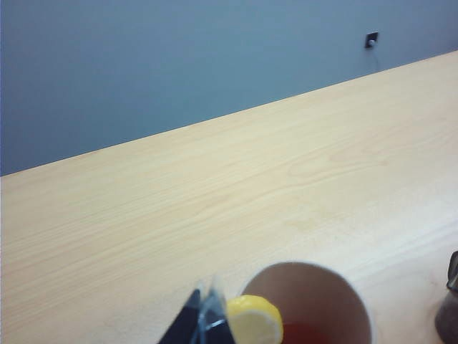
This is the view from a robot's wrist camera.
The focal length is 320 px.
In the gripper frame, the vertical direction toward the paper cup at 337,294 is down.
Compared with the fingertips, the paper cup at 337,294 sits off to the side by 7.0 cm to the right.
